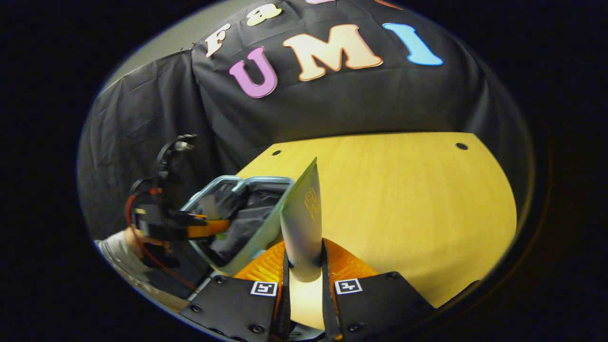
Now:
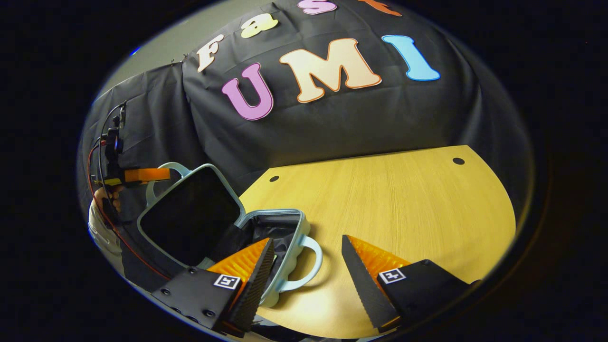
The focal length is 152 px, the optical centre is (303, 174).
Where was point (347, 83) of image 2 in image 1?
[348, 64]
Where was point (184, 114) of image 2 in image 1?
[193, 95]
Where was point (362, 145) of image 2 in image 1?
[363, 123]
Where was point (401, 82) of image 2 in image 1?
[402, 65]
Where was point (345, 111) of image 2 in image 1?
[346, 89]
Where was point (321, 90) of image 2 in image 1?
[322, 69]
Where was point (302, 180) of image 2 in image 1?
[302, 154]
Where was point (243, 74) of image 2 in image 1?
[248, 56]
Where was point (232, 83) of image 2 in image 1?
[239, 65]
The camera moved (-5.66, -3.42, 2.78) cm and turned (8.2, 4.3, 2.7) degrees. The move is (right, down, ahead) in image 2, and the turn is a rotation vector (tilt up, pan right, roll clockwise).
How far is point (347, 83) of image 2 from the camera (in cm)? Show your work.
Same point in image 1: (348, 64)
Lens distortion: too large to triangulate
Depth ≈ 50.7 cm
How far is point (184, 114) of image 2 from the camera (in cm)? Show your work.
Same point in image 1: (193, 95)
Lens distortion: too large to triangulate
Depth ≈ 72.2 cm
